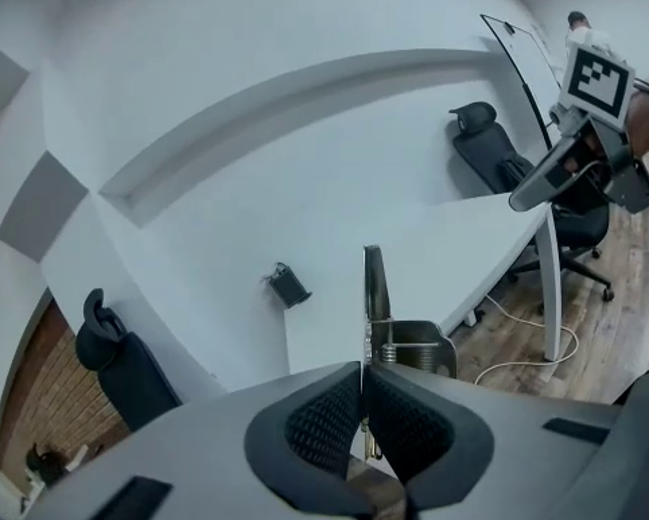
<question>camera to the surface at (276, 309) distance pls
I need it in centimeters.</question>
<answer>92.3cm.</answer>
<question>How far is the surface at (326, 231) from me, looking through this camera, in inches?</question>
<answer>37.2in.</answer>
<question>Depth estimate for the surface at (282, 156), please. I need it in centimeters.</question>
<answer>88.6cm.</answer>
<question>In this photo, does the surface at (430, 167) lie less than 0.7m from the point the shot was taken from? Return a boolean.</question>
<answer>False</answer>
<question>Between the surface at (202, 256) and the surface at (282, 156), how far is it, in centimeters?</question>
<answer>56.2cm.</answer>
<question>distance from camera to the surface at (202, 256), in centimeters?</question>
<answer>85.1cm.</answer>
